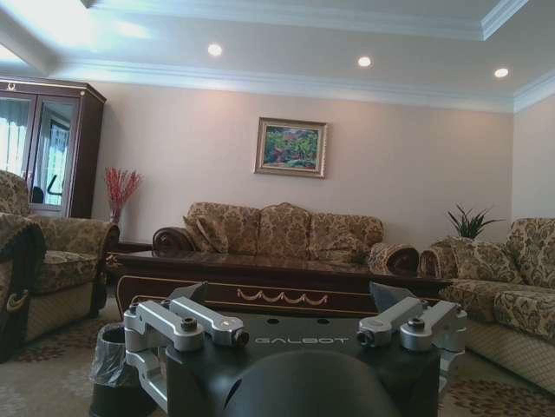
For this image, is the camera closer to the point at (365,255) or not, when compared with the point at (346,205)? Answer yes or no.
yes
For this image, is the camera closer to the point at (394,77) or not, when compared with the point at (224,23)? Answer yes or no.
no
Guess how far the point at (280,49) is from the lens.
about 341 cm
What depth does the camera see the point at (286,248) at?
about 346 cm
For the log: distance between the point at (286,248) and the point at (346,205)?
about 91 cm
